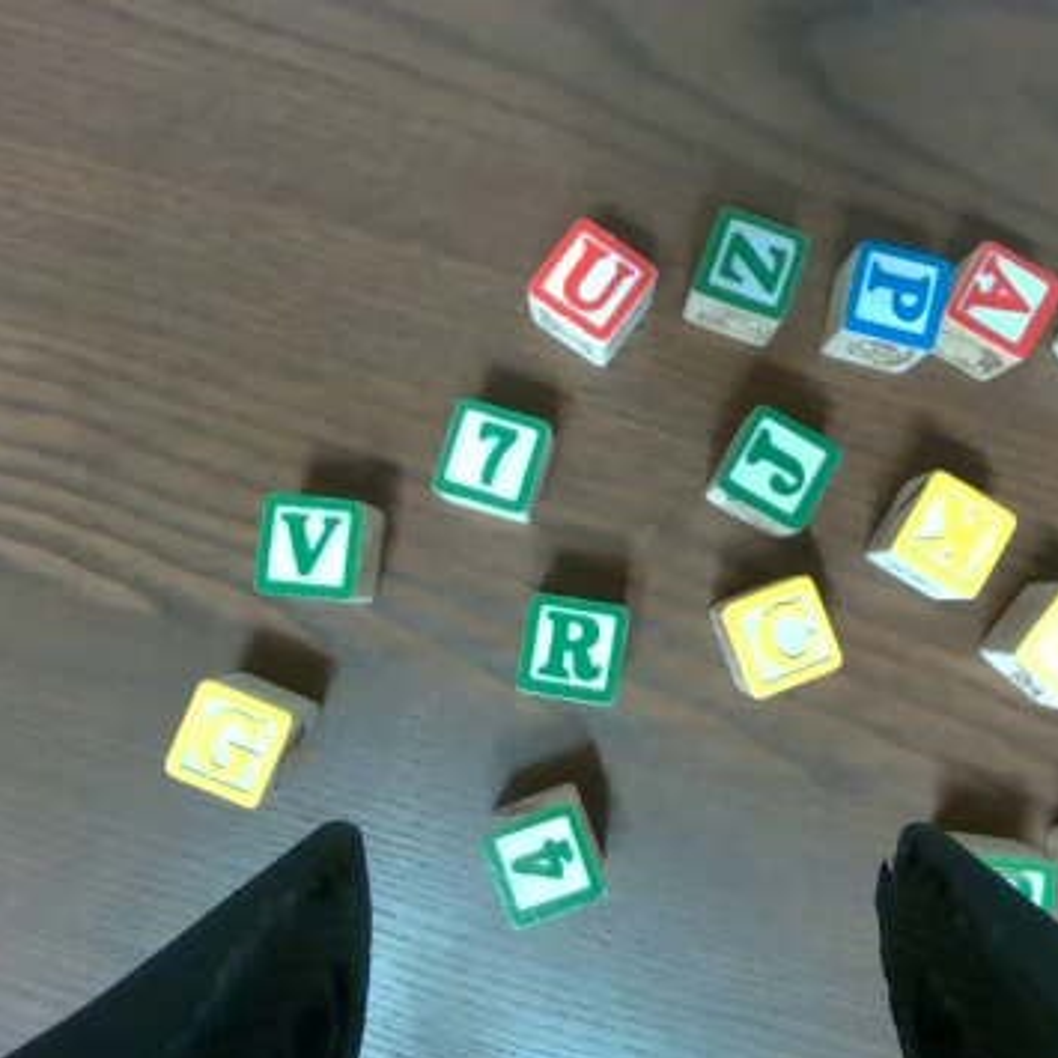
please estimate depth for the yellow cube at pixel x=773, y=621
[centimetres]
29.1 cm
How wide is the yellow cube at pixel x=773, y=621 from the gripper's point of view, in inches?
1.3 in
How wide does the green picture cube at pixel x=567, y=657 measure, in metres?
0.030 m
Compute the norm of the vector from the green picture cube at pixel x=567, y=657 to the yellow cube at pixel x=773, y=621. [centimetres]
6.2 cm
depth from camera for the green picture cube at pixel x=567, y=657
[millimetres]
289 mm
